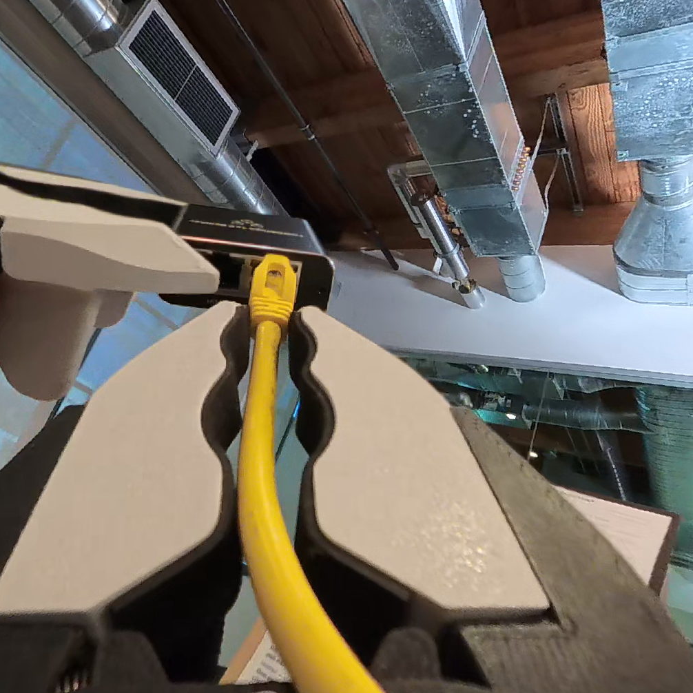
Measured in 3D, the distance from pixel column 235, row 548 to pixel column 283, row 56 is 135.3 in.
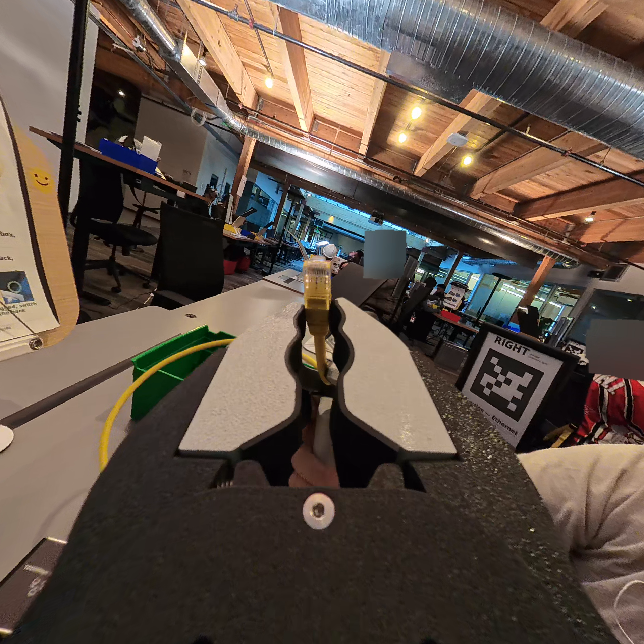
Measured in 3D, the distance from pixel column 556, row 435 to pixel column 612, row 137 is 93.5 in.
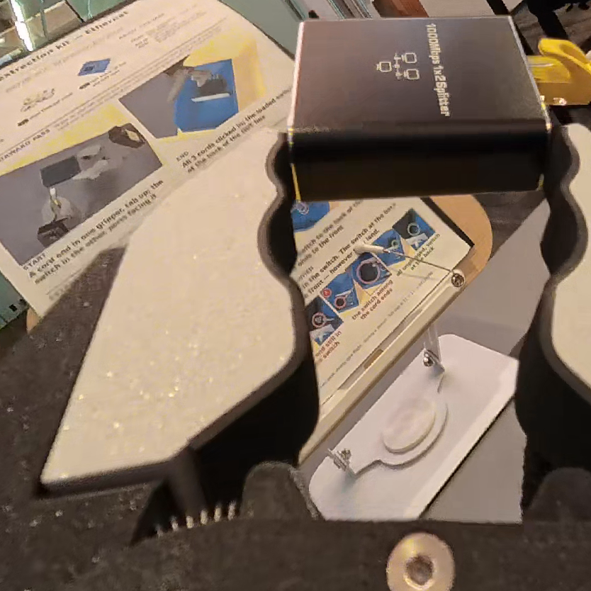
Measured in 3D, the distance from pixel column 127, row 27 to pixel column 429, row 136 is 21.2 in.
